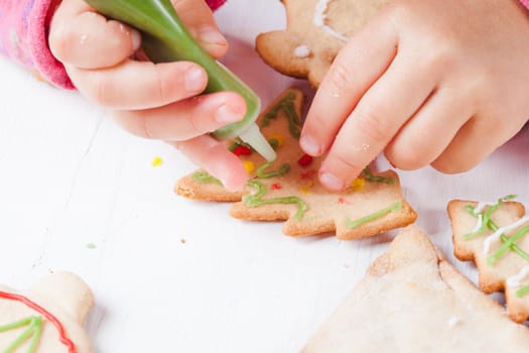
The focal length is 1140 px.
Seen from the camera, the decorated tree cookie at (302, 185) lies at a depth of 0.376 meters.
